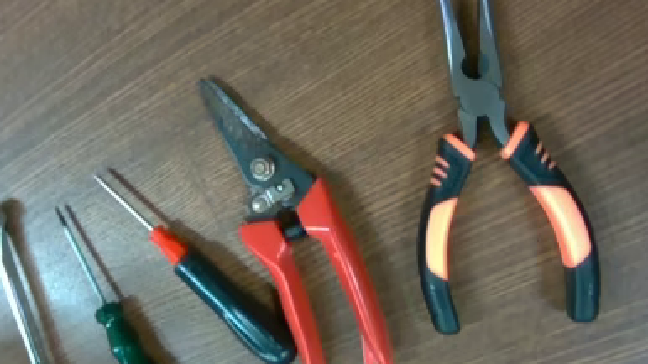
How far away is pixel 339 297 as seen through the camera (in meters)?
0.275

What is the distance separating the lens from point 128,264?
0.976 feet

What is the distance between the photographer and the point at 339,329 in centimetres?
27.5

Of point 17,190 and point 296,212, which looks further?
point 17,190

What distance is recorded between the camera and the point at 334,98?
0.276 metres

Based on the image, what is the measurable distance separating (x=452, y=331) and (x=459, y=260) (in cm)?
3.4

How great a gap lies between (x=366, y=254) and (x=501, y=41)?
11.6cm

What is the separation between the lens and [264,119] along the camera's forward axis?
0.283 m

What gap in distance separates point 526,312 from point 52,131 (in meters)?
0.272

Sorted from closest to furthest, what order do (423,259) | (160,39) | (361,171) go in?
(423,259)
(361,171)
(160,39)

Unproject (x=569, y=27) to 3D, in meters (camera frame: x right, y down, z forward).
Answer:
(0.107, -0.067, 0.257)

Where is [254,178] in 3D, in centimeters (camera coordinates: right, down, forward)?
(-3.5, -0.1, 27.2)

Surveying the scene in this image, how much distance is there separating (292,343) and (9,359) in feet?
0.623

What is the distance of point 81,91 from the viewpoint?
303 millimetres

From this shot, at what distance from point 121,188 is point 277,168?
9.6 cm

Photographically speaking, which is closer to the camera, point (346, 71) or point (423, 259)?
point (423, 259)

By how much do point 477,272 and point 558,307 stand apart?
0.125ft

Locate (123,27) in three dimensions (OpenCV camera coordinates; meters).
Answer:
(-0.112, -0.086, 0.298)

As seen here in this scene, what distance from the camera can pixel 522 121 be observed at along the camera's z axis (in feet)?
0.810

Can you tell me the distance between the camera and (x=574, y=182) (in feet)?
0.842

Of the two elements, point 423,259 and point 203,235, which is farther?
point 203,235

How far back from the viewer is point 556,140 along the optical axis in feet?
0.846

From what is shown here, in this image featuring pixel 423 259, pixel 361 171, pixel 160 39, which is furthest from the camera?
pixel 160 39
